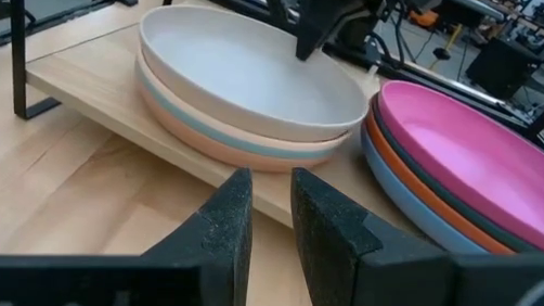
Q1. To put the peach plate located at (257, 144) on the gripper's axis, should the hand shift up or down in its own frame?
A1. down

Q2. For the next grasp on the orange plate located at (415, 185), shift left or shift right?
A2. right

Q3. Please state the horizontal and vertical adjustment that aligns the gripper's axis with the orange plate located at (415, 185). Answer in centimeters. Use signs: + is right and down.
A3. (10.1, 6.3)

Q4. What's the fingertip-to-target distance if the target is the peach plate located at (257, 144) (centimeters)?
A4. 11.3

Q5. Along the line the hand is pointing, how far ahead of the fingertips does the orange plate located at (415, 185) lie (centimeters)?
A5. 10.1

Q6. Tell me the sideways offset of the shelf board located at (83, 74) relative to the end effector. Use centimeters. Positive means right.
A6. -12.8

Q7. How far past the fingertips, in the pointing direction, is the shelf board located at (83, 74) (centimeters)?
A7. 16.0

